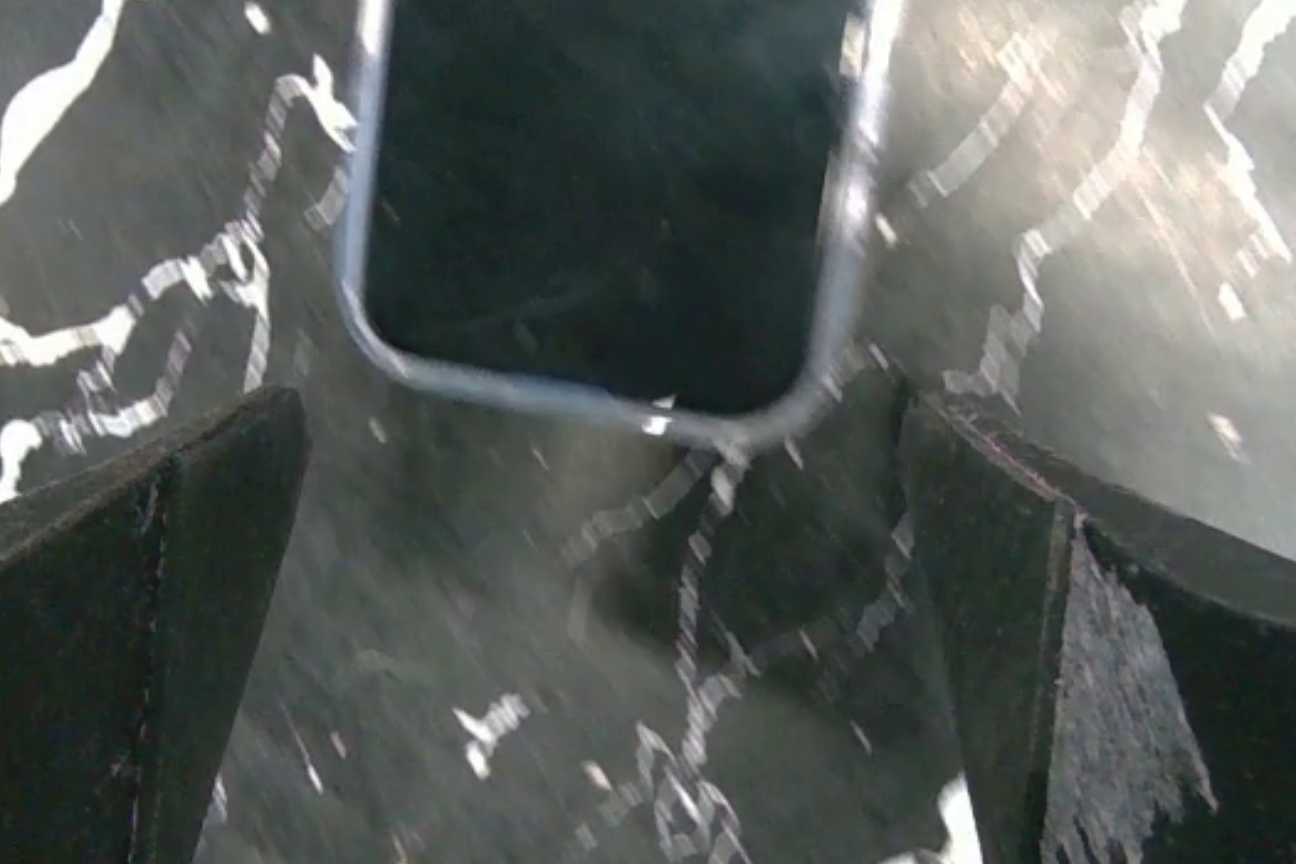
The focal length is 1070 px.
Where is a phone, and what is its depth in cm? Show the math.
Pixel: (618, 67)
Edge pixels: (365, 8), (881, 75)
Size in pixels = √((881 − 365)² + (75 − 8)²) = 520 px
Physical size ≈ 7.6 cm
Distance from the camera = focal length × physical size / size in pixels = 1070 × 7.6 / 520 = 15.6 cm
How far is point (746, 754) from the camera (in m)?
0.170
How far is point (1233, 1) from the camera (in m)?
0.141
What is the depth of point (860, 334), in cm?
15.7
